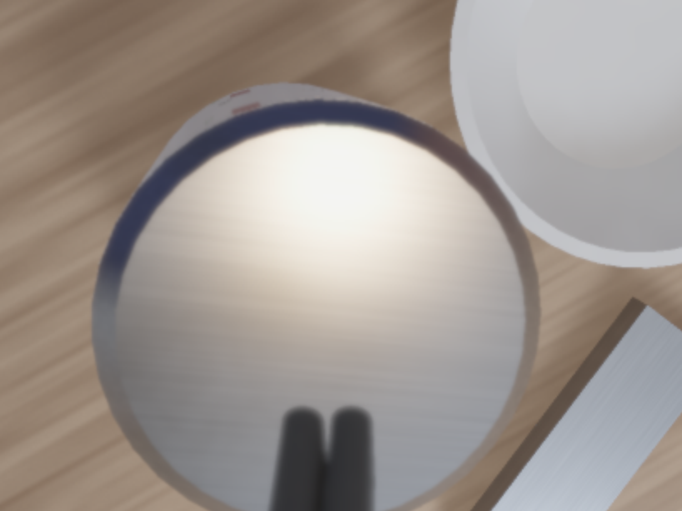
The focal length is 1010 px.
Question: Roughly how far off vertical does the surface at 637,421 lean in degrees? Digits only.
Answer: 90

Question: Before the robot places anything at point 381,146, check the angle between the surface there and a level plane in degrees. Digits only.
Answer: 0

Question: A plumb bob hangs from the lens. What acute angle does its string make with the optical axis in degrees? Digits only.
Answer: 13

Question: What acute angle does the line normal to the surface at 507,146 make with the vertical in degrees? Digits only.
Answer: 51

